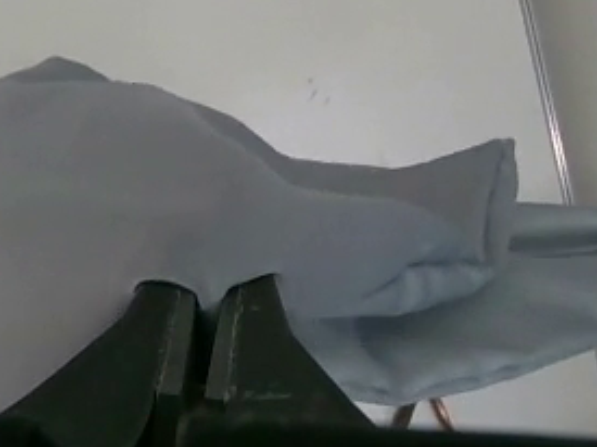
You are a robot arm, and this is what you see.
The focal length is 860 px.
Depth check: is the surface at column 198, row 5 in front of the surface at column 459, row 139 from the camera's point of view? True or false?
True.

How far into the scene is the surface at column 255, row 1, counting from the camera?
About 66.8 cm.

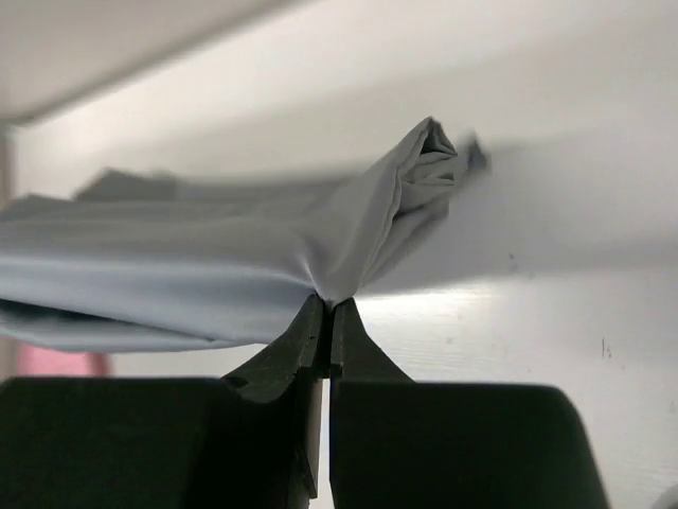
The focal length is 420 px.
Depth check: is the surface at column 375, row 364 in front of the surface at column 237, row 118 from the camera's point of view? True or false?
True.

How far into the scene is the surface at column 410, row 105, counting from the camera?
About 37.8 cm.

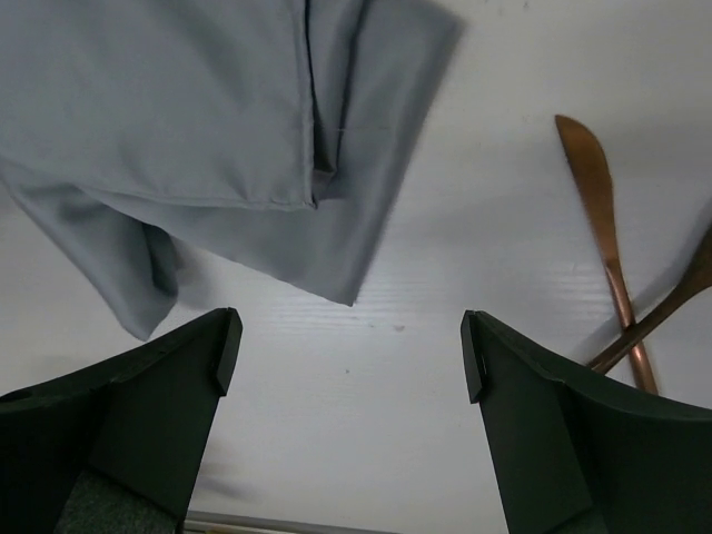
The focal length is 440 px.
How far into the scene is the surface at column 272, row 188, counting from the camera?
About 21.1 cm.

